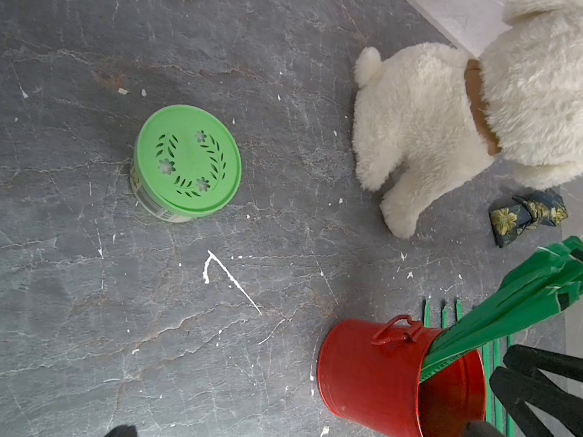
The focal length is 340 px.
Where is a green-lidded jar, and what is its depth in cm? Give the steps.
Position in the image: (186, 171)
Edge pixels: (133, 156), (240, 173)
Apparent size = sqrt((240 - 133)**2 + (173 - 156)**2) = 108 px
Actual size ~ 6.8 cm
Depth = focal length * actual size / apparent size = 340 * 6.8 / 108 = 21.4 cm
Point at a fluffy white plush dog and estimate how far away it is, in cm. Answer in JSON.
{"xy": [549, 106], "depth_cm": 26.3}
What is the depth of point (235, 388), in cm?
27.6
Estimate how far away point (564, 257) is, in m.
0.182
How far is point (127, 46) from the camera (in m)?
0.248
